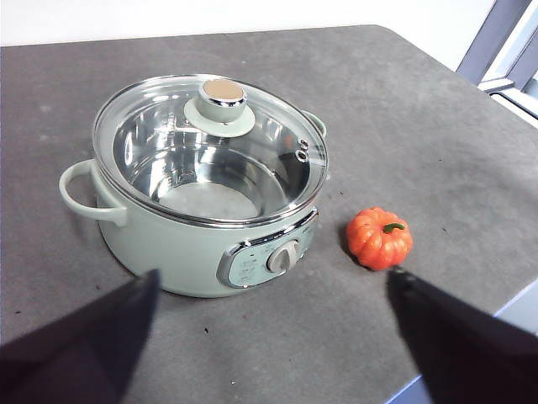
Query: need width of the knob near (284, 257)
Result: 38 mm
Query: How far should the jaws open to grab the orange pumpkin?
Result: 79 mm
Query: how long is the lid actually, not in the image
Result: 235 mm
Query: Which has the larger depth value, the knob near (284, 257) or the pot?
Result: the pot
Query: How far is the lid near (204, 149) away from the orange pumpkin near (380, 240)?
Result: 253 mm
